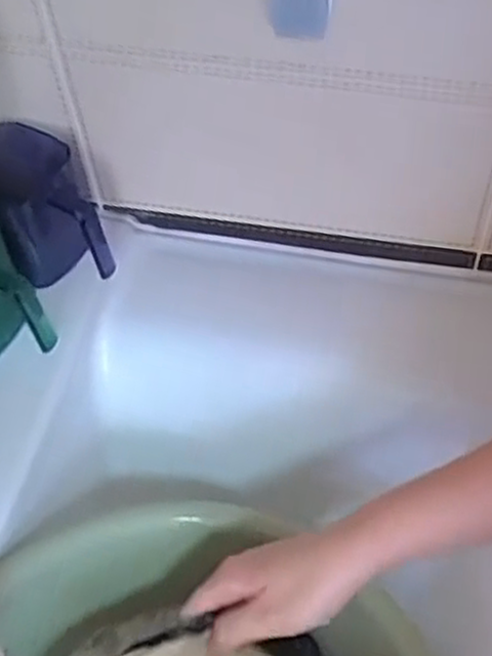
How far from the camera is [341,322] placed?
58.9 cm

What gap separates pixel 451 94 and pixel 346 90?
0.065 m

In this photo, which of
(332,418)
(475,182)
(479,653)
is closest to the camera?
(479,653)

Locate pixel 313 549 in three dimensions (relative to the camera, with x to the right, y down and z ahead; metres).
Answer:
(0.039, 0.123, 0.457)

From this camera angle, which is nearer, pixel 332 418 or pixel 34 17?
pixel 34 17

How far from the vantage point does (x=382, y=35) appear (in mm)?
489

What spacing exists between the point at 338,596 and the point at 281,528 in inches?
4.16

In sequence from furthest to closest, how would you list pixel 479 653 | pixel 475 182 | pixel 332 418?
1. pixel 332 418
2. pixel 475 182
3. pixel 479 653

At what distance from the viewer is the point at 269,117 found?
0.517 meters

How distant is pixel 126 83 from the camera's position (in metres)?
0.519

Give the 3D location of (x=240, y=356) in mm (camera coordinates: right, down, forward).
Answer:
(-4, 20, 593)

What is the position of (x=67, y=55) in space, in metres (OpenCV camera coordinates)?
(-0.118, -0.180, 0.510)

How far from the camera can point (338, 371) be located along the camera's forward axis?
0.587m

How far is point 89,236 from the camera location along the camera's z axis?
55.9 centimetres

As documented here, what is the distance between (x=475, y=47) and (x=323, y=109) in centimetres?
10.6

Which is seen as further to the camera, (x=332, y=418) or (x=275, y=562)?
(x=332, y=418)

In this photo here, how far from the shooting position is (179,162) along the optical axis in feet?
1.894

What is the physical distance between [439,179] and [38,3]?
28.9 cm

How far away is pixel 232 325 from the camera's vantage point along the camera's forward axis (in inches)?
23.26

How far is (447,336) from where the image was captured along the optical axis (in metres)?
0.577

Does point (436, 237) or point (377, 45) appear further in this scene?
point (436, 237)

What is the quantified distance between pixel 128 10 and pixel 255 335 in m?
0.245

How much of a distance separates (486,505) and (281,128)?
27.1 centimetres
